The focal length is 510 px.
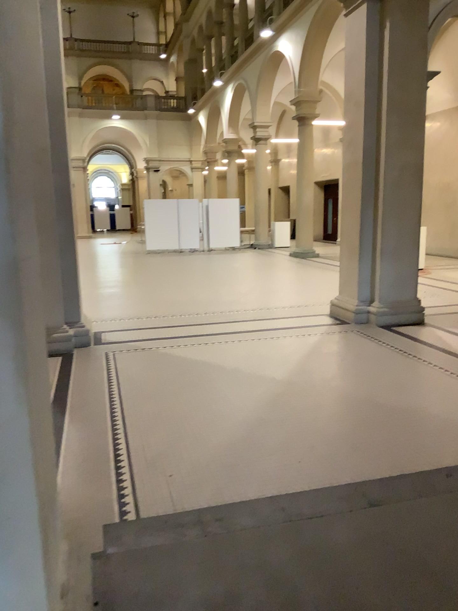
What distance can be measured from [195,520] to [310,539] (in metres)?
0.56

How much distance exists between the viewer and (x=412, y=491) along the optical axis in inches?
107

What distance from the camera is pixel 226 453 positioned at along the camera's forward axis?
313 cm

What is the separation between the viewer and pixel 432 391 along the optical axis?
4.17 meters

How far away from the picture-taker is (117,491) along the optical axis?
274cm

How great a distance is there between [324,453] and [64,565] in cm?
179

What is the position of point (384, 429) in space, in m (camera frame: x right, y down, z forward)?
(1.06, 0.89, 3.44)

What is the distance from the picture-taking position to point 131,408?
3.88 metres

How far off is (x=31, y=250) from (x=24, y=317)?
0.56 feet

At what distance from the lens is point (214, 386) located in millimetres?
4340

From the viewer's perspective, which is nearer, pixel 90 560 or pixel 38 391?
pixel 38 391

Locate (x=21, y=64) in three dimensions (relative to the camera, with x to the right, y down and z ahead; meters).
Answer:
(-0.50, -0.56, 1.22)

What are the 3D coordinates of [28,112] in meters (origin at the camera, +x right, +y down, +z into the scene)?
(-0.50, -0.46, 1.26)

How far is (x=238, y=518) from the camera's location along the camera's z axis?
8.19 ft

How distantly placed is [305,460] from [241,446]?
431 millimetres

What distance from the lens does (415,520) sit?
2465mm

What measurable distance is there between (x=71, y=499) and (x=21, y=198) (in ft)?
6.43

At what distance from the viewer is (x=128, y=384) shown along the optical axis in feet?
14.6

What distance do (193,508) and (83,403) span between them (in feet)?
5.74
